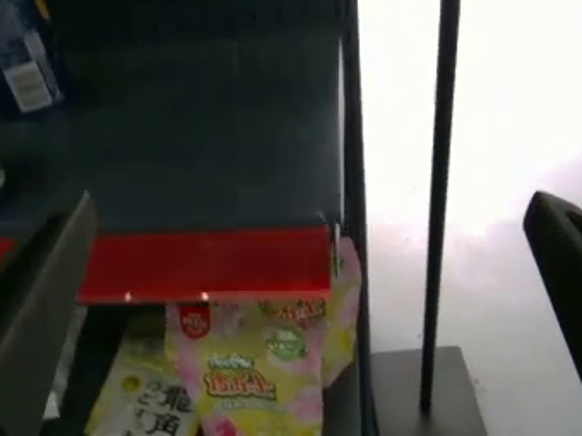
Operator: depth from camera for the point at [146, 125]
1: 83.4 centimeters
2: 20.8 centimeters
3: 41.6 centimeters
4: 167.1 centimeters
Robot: 3: 41.6 centimeters
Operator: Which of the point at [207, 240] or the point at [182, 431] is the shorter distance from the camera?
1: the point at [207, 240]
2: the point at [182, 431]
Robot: 1: the point at [207, 240]
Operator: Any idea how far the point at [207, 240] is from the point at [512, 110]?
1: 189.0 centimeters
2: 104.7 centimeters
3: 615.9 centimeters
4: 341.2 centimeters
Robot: 1: 189.0 centimeters
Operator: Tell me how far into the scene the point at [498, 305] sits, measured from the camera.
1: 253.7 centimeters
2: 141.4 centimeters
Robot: 2: 141.4 centimeters
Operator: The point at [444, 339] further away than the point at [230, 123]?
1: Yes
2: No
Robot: 1: Yes
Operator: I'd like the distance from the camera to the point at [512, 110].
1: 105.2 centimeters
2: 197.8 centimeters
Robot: 2: 197.8 centimeters
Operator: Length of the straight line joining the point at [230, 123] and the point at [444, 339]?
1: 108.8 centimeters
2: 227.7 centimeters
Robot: 1: 108.8 centimeters
